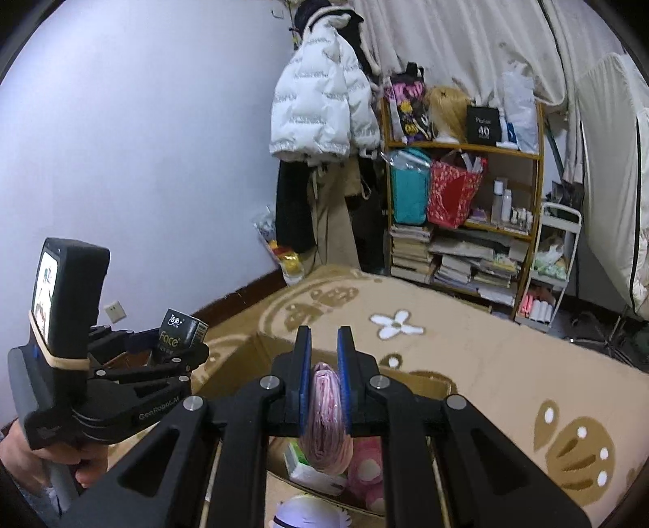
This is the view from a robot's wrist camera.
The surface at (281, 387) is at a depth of 2.9 in.
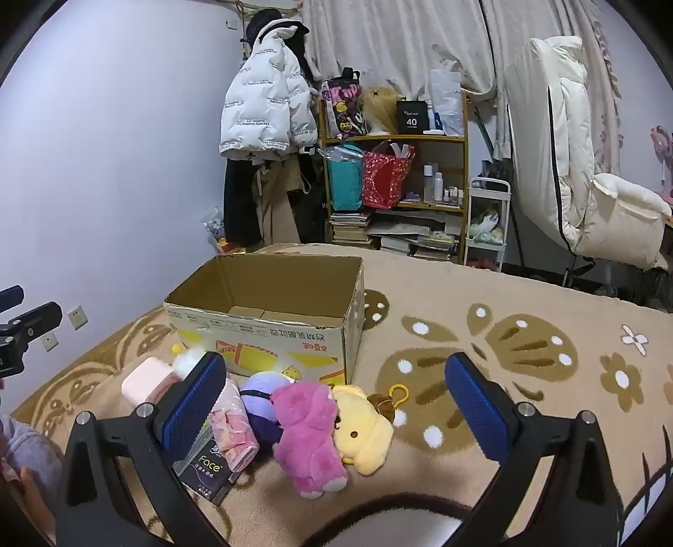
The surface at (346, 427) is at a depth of 8.2 in.
